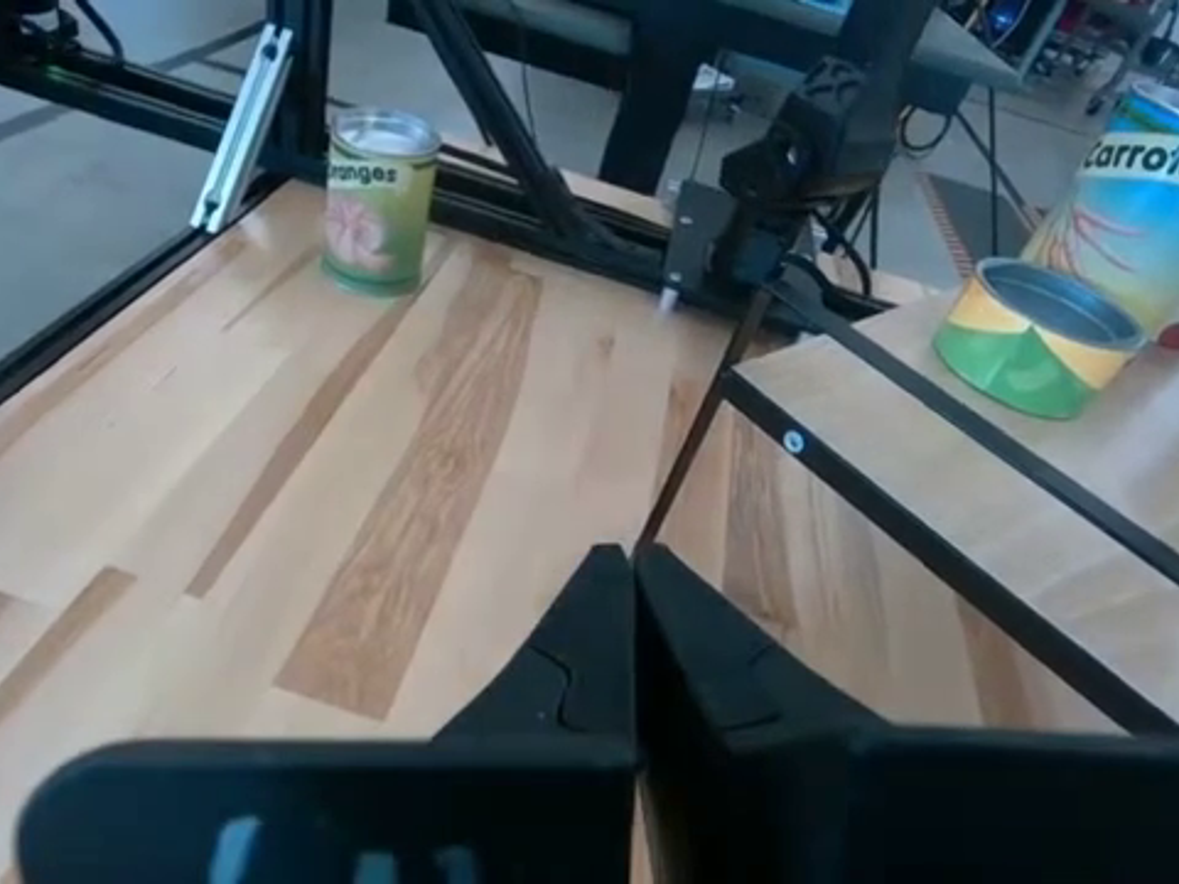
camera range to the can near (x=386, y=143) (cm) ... 47.6
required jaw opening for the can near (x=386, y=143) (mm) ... 61
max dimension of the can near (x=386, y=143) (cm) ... 11.2
